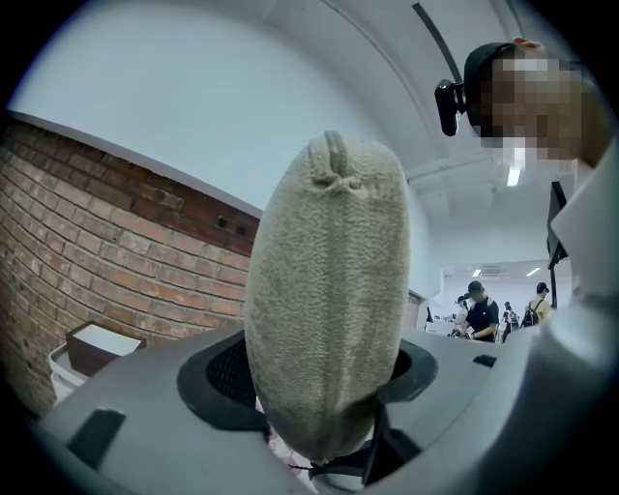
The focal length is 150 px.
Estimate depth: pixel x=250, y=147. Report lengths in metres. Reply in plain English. The estimated depth of pixel x=250, y=147 from the camera is 0.413 metres.
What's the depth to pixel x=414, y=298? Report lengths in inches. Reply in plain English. Relative to the camera, pixel x=414, y=298 sits at a depth of 72.6 inches.
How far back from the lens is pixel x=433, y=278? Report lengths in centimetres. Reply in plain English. Pixel x=433, y=278 is at a depth of 209.3 centimetres.
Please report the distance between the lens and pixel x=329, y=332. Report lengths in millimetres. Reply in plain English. From where the picture was taken, pixel x=329, y=332 is about 54 millimetres away.
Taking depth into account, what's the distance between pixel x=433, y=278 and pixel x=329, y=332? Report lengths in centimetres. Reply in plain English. The direct distance between pixel x=433, y=278 and pixel x=329, y=332 works out to 302.3 centimetres.
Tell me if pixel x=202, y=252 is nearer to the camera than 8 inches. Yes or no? no
